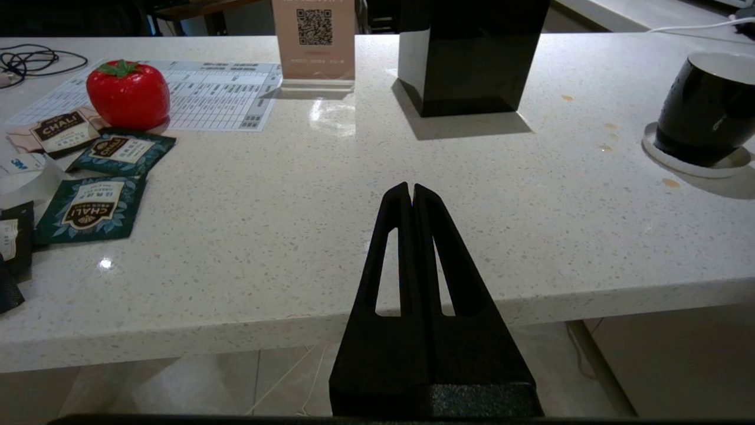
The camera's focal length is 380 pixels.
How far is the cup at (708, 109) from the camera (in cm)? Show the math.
Actual span ≈ 12.0 cm
Opposite edges: (700, 165), (717, 52)
Apparent span = sqrt((717 - 700)^2 + (165 - 52)^2) = 114 px
Distance = focal length * actual span / apparent span = 380 * 12.0 / 114 = 40.0 cm
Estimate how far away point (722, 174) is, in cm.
40.0
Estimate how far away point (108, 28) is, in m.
0.820
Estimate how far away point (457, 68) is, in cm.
45.1
